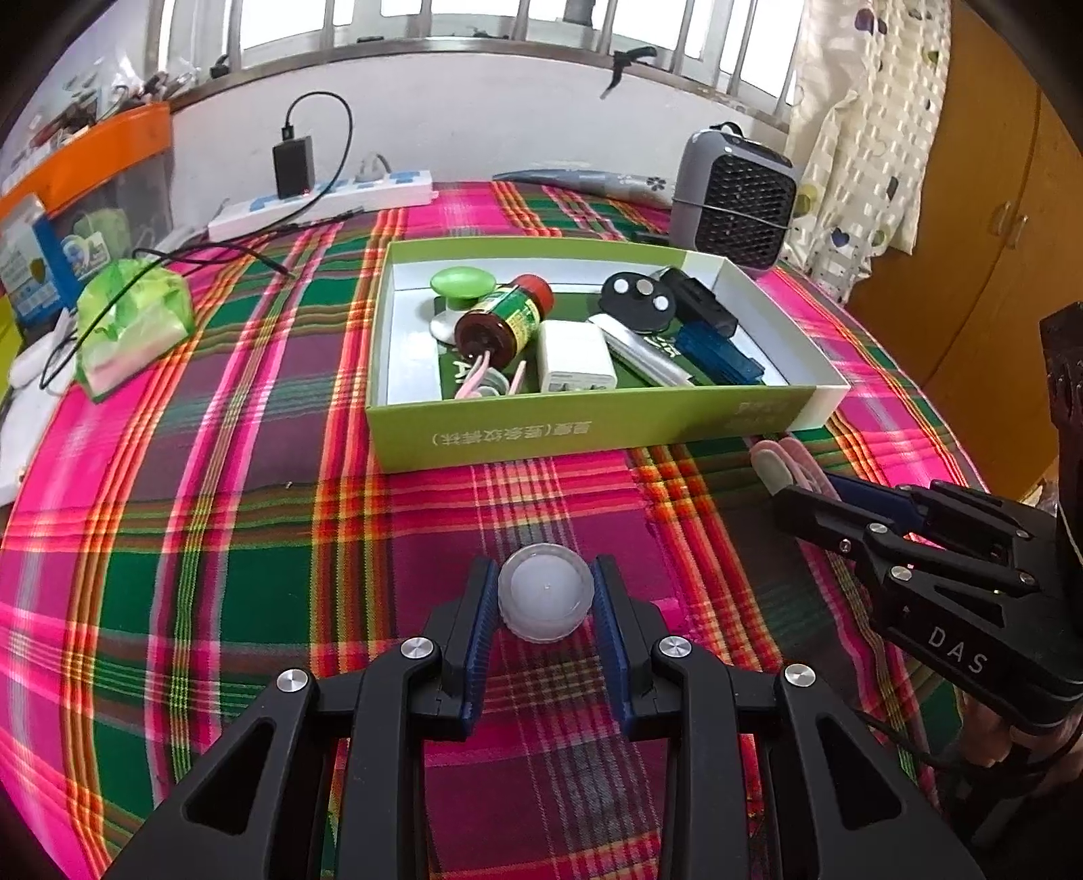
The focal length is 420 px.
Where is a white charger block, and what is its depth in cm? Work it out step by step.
Pixel: (573, 353)
Endpoints: (537, 356), (609, 353)
Span in pixels = sqrt((609 - 537)^2 + (356 - 353)^2) = 72 px
Real span ≈ 3.3 cm
Distance from the camera = focal length * real span / span in pixels = 420 * 3.3 / 72 = 19.2 cm
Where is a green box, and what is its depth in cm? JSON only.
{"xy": [419, 432], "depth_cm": 13.8}
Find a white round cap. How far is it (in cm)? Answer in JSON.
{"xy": [543, 585], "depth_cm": 11.1}
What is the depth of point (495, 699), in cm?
10.9
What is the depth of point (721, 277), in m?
0.273
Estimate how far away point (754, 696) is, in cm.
6.5
